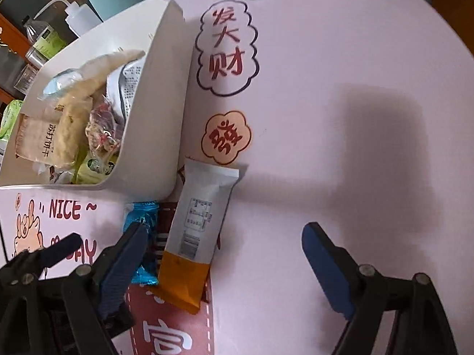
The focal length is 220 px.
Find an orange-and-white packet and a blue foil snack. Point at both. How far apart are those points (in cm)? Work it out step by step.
Orange-and-white packet: pixel (202, 205), depth ≈ 17.5 cm
Blue foil snack: pixel (144, 212), depth ≈ 19.0 cm
Difference in the image plane ≈ 5.7 cm
Depth difference = 19.0 − 17.5 = 1.5 cm
Total distance = √(difference in the image plane² + depth difference²) = √(5.7² + 1.5²) = 5.9 cm
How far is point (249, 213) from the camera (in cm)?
18.1
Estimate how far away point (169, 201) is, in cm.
20.7
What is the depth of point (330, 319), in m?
0.13
